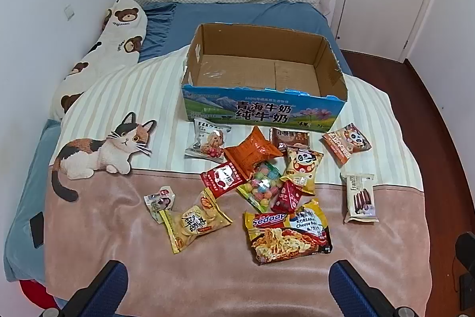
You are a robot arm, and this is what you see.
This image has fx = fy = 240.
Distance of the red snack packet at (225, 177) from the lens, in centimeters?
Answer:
54.9 centimeters.
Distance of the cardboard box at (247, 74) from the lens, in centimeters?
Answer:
64.3 centimeters.
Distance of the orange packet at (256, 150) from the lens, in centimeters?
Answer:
52.9 centimeters.
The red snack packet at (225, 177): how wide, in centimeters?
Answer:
8.0 centimeters.
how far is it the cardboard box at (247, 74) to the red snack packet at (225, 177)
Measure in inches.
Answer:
12.6 inches.
